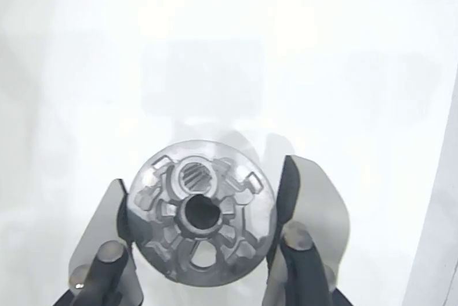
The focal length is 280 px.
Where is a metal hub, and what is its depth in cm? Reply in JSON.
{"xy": [201, 230], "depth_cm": 9.8}
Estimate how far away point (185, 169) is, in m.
0.100
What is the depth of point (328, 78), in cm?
14.7
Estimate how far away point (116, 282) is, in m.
0.082
